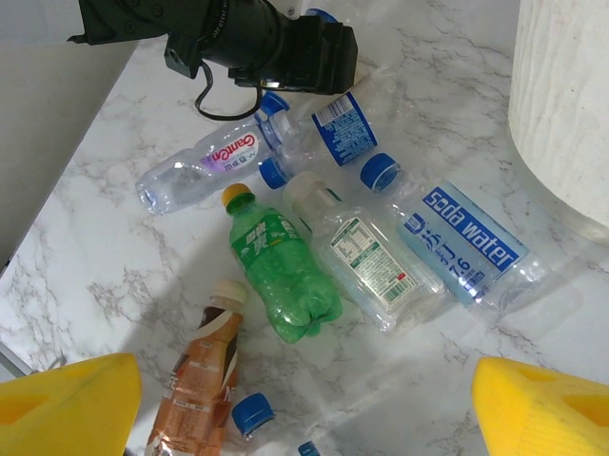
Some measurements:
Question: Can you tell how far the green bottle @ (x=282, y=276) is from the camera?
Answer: 12.0 inches

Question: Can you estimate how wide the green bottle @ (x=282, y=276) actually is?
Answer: 2.2 inches

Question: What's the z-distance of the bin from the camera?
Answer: 7.5 inches

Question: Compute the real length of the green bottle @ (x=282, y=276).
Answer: 6.3 inches

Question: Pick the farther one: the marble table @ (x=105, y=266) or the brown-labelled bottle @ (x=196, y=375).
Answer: The marble table

